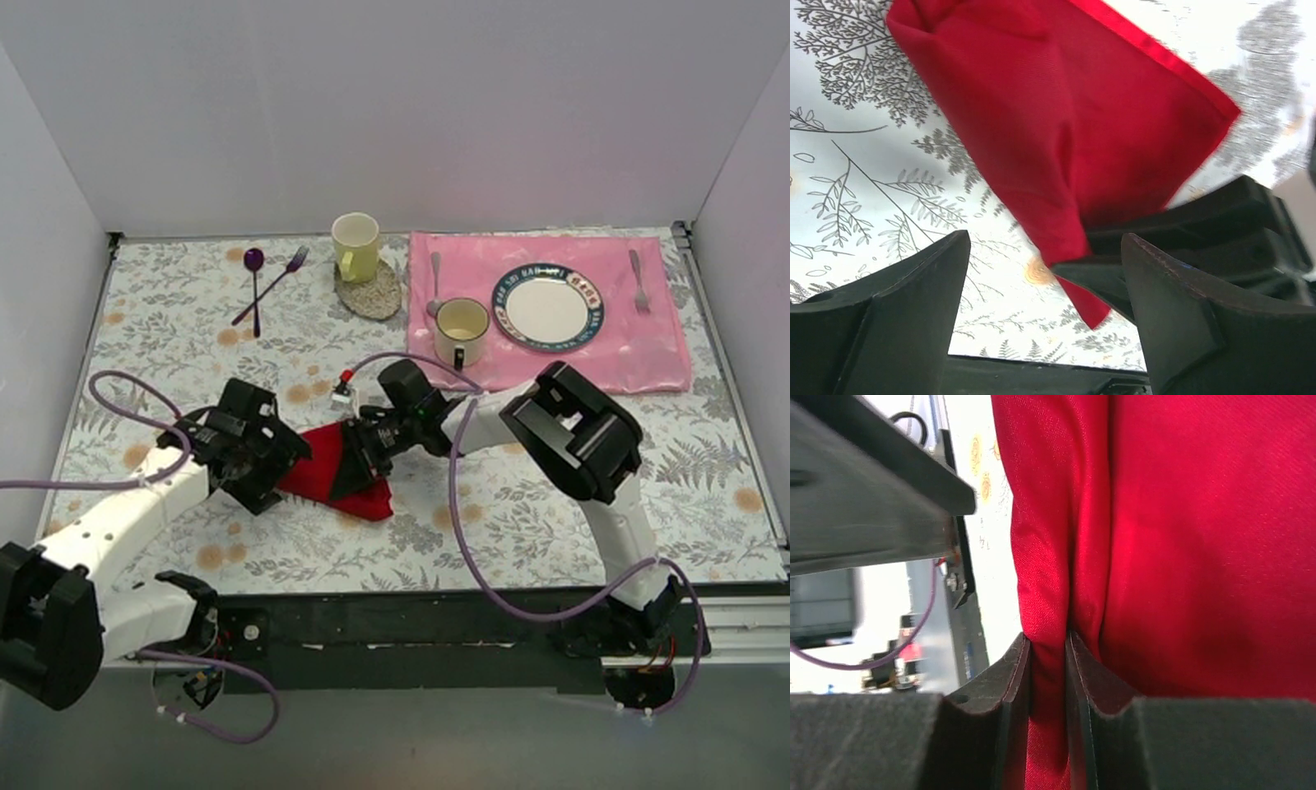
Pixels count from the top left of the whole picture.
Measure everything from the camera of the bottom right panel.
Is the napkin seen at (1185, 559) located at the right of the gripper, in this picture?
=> yes
